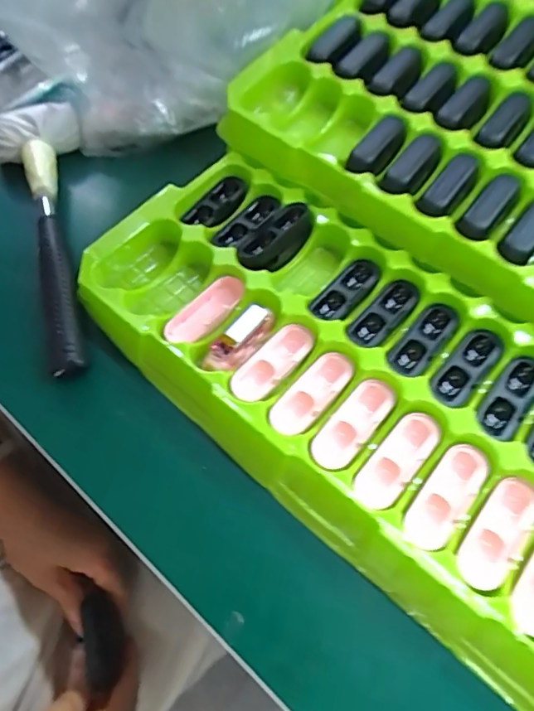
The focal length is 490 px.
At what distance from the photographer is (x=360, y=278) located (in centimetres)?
34.2

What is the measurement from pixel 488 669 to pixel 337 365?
0.175m

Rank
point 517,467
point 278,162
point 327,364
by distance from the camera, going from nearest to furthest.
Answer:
point 517,467 < point 327,364 < point 278,162

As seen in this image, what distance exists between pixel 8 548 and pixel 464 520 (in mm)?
338

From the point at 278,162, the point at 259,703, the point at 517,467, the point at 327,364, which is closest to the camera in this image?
the point at 517,467

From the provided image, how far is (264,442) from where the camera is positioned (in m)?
0.272

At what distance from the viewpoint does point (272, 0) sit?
1.203 feet

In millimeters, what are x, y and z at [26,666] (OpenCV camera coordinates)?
(-176, 227, 354)

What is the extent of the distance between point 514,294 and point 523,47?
0.715 feet

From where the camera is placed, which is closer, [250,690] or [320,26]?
[320,26]

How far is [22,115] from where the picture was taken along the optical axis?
15.42 inches

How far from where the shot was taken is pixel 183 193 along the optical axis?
1.168 ft

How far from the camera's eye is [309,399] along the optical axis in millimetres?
295

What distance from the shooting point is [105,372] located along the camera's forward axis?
316 mm

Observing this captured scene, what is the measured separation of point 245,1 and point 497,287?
10.90 inches

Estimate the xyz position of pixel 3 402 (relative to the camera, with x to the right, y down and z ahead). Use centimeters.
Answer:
(-17.0, 3.0, 31.3)

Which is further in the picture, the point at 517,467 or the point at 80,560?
the point at 80,560

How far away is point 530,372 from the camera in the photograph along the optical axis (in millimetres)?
304

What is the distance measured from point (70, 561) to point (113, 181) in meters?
0.310

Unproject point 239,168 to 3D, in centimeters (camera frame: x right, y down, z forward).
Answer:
(-2.2, -14.5, 37.7)

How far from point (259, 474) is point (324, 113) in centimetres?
29.7

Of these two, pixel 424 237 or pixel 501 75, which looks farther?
pixel 501 75

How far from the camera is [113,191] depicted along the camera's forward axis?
0.394 m
